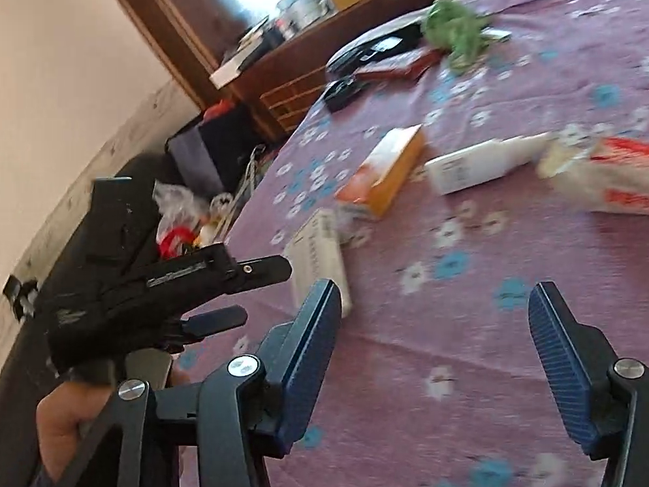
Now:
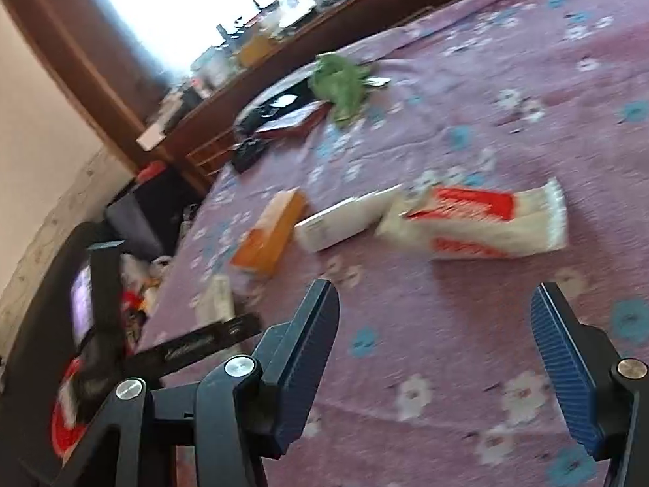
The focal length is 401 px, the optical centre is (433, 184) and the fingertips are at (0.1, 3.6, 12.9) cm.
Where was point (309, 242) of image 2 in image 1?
[441, 182]
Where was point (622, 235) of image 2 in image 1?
out of view
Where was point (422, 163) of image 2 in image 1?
[564, 115]
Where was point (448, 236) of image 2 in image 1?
[621, 187]
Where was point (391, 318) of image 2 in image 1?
[546, 270]
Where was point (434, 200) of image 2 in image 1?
[607, 147]
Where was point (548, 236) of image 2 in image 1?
out of view
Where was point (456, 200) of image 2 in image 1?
[630, 150]
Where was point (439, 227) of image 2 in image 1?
[620, 174]
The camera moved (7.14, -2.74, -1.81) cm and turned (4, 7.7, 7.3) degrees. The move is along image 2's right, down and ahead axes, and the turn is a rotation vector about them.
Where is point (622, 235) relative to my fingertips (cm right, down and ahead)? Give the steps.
Match in image 1: out of view, so can't triangulate
Estimated depth ≈ 20.9 cm
Right of the camera ≈ 10.7 cm
Down from the camera ≈ 2.9 cm
From the fingertips = (right, down, depth) - fingertips = (10.7, 2.9, 20.9) - (0.1, 3.6, 12.9) = (10.6, -0.7, 8.0) cm
If I closed now, would that point be between the fingertips? no
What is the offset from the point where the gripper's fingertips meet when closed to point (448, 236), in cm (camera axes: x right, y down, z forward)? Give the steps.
Match in image 1: (621, 187)
Lens distortion: too large to triangulate
Estimated depth ≈ 24.0 cm
Right of the camera = (x - centre x) · depth / focal length = (448 - 433) · 24.0 / 401 = 0.9 cm
Down from the camera = (y - centre y) · depth / focal length = (236 - 184) · 24.0 / 401 = 3.1 cm
From the fingertips = (right, down, depth) - fingertips = (0.9, 3.1, 24.0) - (0.1, 3.6, 12.9) = (0.8, -0.5, 11.1) cm
If I closed now, would that point be between the fingertips? no
